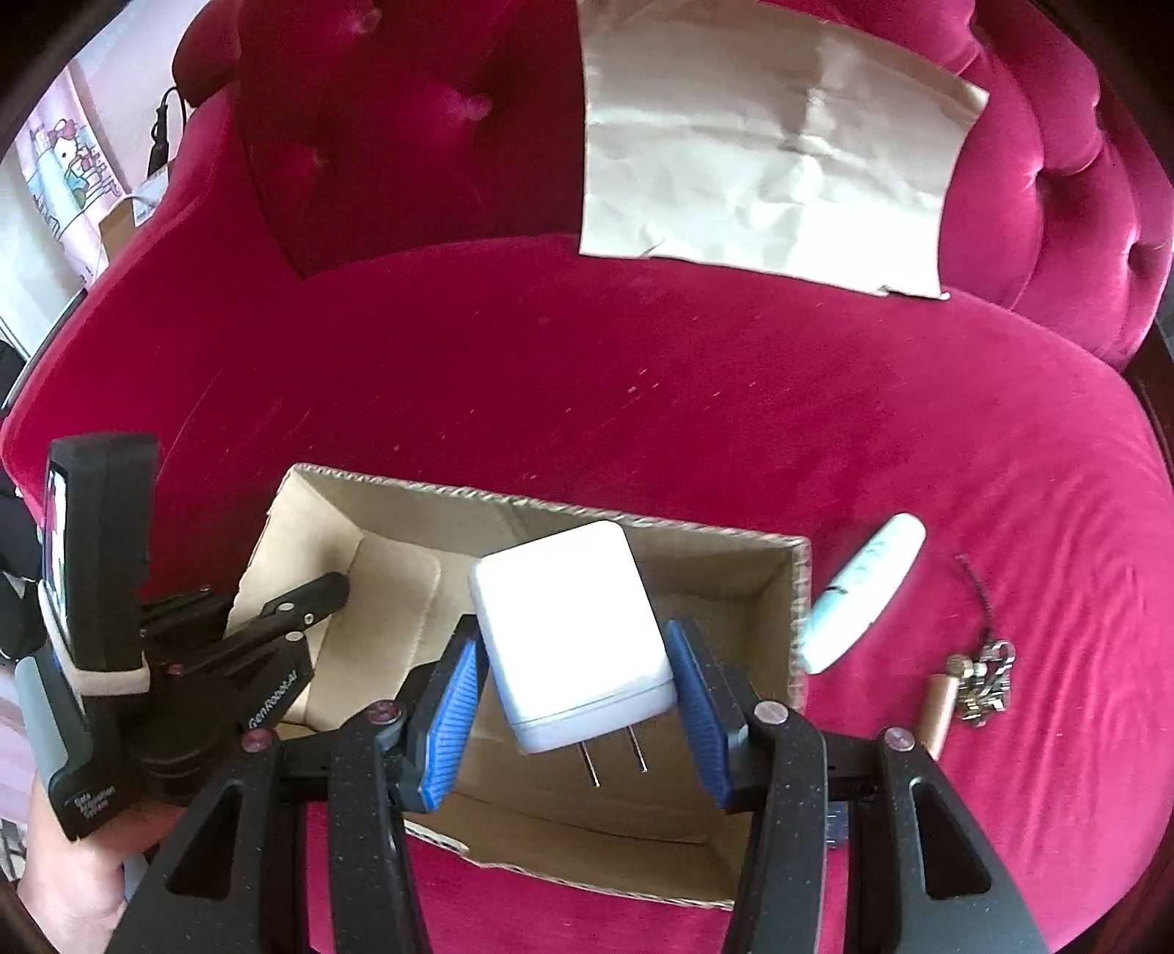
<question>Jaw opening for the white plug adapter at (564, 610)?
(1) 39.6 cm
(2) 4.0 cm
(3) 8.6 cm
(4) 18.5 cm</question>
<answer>2</answer>
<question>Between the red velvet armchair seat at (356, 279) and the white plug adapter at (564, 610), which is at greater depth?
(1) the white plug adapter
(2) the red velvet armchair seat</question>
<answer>2</answer>
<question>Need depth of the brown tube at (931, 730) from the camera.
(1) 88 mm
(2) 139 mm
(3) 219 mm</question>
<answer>2</answer>
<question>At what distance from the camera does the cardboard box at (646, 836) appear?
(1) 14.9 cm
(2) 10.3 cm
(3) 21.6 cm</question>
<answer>1</answer>
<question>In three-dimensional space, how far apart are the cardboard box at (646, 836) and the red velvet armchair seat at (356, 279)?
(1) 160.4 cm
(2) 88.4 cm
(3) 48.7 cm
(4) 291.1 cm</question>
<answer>3</answer>
